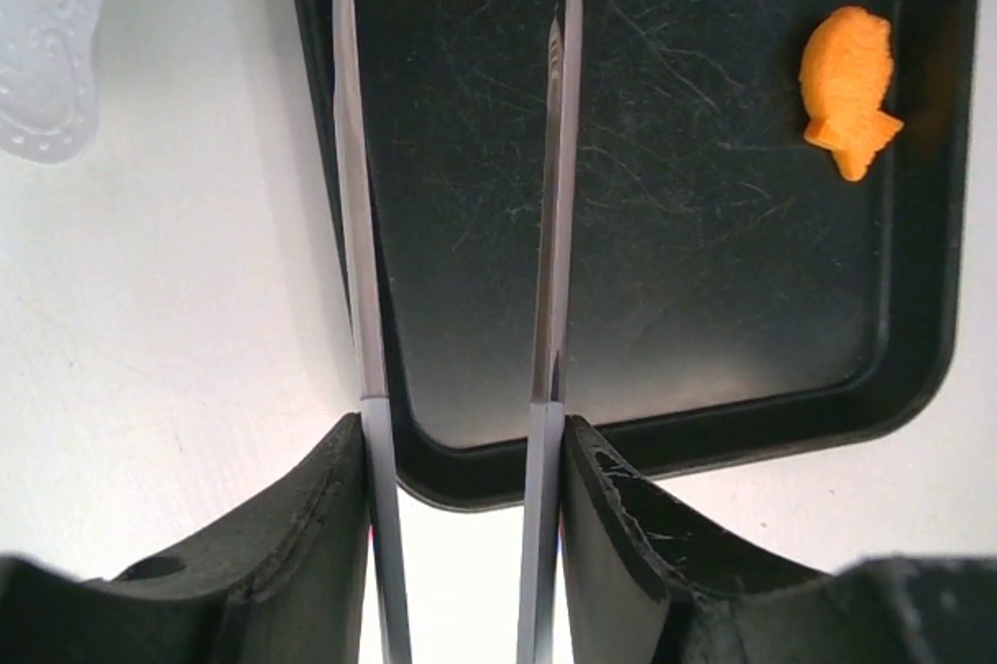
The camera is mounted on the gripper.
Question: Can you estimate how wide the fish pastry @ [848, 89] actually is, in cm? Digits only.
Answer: 3.2

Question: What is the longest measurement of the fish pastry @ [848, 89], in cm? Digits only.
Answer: 6.6

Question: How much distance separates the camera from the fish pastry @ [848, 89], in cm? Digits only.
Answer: 26.2

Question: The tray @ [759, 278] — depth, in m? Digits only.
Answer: 0.297

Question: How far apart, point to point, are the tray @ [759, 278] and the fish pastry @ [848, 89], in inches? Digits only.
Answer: 3.1

